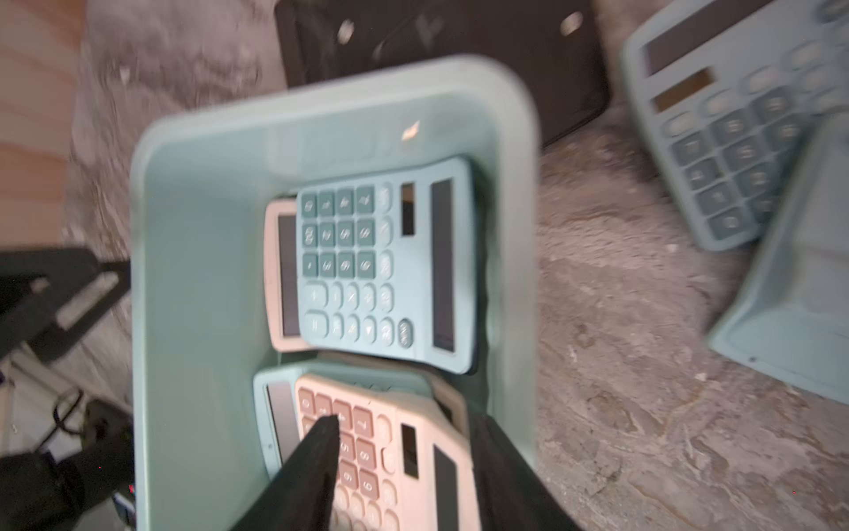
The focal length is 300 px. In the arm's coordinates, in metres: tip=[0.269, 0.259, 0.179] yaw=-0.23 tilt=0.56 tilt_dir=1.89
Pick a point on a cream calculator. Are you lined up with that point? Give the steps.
Cream calculator: at (281, 275)
Where the gripper would land: (455, 351)
Offset right in the image ≈ -0.136 m
Offset up in the image ≈ 0.041 m
Image right, in the arm's axes = (cos(yaw), sin(yaw)) = (cos(-0.23), sin(-0.23)) = (0.974, -0.228)
Image up, in the arm's axes = (-sin(yaw), cos(yaw)) = (0.228, 0.974)
Move = offset right × image right + offset up × image up = -0.136 × (0.974, -0.228) + 0.041 × (0.228, 0.974) = (-0.123, 0.071) m
Goal = tip + move = (0.269, 0.259) + (-0.123, 0.071) = (0.146, 0.330) m
Distance to move = √((-0.123)² + 0.071²) = 0.142 m
Lined up (within 0.02 m)? 0.142 ≥ 0.02, so no
